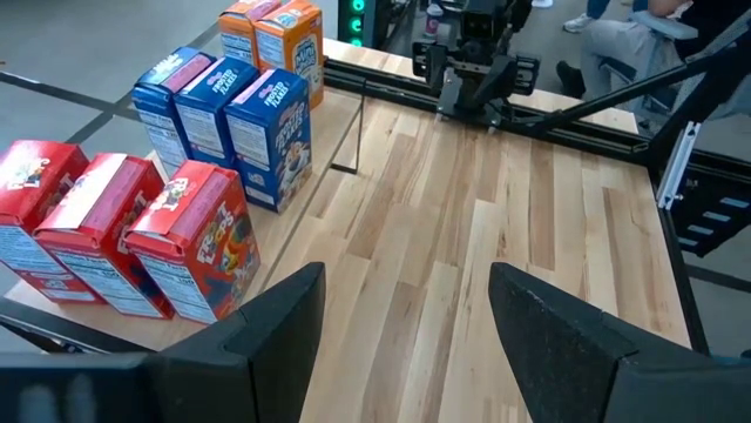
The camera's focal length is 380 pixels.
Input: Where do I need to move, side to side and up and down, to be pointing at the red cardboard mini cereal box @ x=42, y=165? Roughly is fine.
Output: 24 cm left and 0 cm up.
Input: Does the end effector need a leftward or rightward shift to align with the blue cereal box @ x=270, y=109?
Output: Left.
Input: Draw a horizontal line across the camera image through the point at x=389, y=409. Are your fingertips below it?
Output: No.
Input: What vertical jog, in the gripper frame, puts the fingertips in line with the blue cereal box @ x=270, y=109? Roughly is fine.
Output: 3 cm up.
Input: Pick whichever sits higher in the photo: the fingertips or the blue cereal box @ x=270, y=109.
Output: The blue cereal box @ x=270, y=109.
